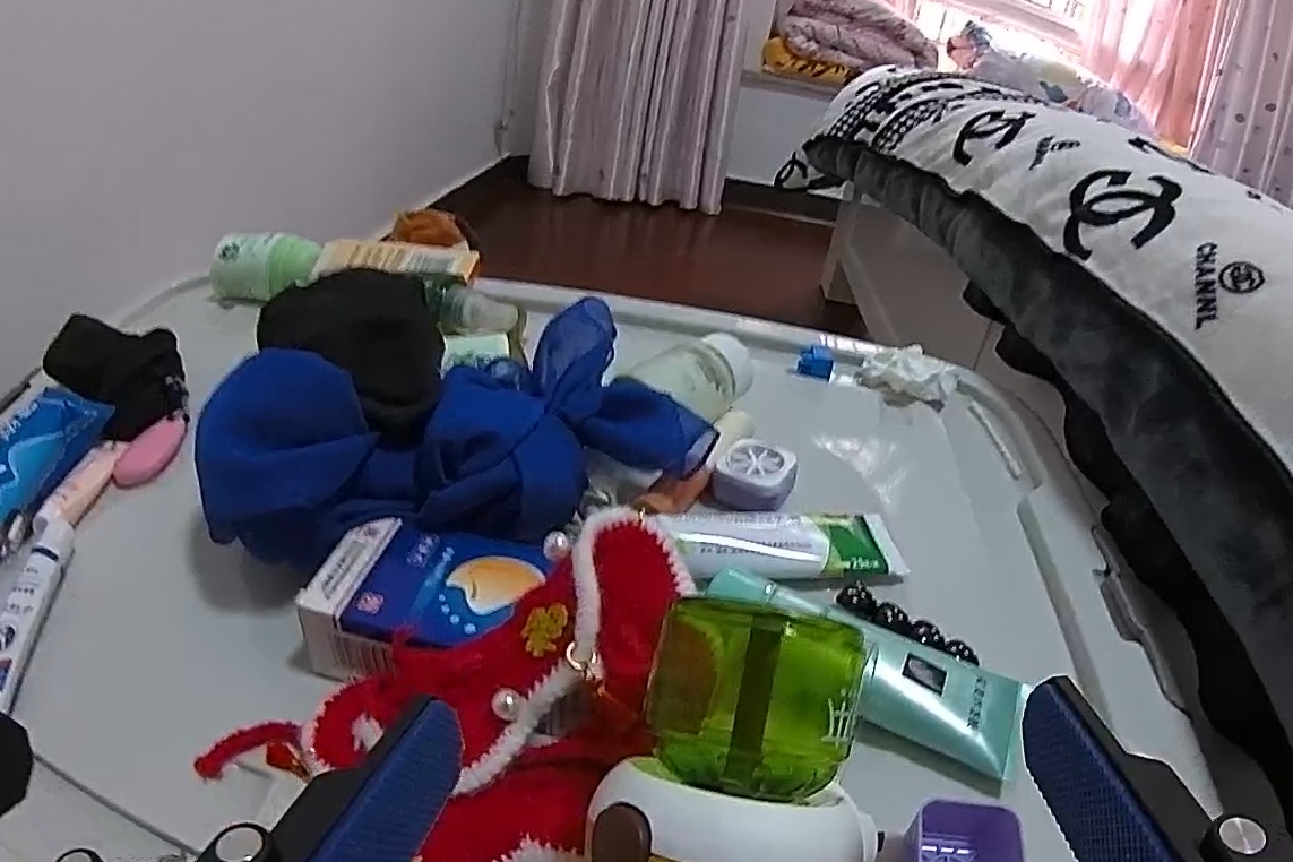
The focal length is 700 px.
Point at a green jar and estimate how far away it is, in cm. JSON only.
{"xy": [751, 689], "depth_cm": 13.3}
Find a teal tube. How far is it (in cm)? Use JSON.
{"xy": [959, 709], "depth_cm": 21.1}
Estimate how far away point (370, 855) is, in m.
0.073
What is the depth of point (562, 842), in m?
0.156
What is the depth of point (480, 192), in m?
1.678
